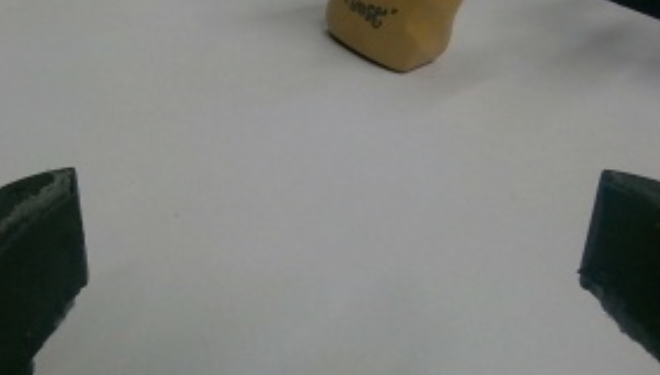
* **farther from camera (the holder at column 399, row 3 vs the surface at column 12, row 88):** holder at column 399, row 3
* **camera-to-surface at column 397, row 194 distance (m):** 0.24
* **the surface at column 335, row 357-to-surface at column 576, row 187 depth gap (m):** 0.11
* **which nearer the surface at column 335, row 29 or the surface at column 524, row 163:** surface at column 524, row 163
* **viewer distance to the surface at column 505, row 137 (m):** 0.31
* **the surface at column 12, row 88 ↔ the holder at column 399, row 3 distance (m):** 0.22
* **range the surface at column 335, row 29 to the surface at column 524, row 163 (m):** 0.15
